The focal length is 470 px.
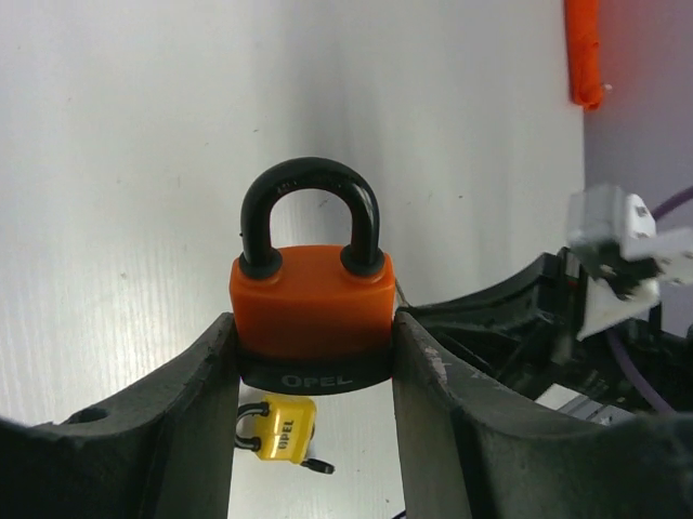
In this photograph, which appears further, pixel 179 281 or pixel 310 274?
pixel 179 281

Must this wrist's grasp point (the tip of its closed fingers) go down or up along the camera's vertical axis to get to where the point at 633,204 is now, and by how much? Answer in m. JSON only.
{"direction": "up", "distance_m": 0.046}

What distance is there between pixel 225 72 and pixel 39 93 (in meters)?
0.120

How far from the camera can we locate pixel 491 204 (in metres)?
0.551

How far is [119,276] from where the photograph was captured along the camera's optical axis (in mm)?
281

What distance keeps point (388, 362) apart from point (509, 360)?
0.204 meters

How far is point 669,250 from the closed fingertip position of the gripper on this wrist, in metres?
0.170

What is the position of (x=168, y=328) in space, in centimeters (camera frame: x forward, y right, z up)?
(30.2, -11.8, -4.5)

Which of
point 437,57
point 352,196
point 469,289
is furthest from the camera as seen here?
point 469,289

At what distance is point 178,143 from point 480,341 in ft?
0.787

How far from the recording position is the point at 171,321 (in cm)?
30.3

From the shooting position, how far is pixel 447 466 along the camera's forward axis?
0.077 meters

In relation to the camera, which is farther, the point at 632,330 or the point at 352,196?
the point at 632,330

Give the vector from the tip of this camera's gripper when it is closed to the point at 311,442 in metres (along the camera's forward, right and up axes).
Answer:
(0.233, -0.020, -0.132)

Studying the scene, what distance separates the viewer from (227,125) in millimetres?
326

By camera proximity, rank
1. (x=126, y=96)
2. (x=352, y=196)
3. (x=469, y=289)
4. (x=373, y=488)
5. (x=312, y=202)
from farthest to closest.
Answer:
(x=469, y=289)
(x=373, y=488)
(x=312, y=202)
(x=126, y=96)
(x=352, y=196)

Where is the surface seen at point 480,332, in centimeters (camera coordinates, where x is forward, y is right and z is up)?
(31.1, 8.8, -4.8)

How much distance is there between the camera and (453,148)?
49.9 centimetres

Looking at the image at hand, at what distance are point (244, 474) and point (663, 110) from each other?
760 mm

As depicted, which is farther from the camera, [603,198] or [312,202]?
[312,202]

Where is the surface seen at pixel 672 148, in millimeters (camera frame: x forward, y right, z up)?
(707, 482, 164)

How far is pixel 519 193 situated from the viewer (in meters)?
0.592

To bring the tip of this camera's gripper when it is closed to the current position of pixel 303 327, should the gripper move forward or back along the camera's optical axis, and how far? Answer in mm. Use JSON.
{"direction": "back", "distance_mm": 29}

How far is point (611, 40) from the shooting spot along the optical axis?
2.454 feet

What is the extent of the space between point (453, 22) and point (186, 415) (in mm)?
518

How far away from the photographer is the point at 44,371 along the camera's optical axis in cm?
25.5

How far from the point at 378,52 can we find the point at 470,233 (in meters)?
0.216
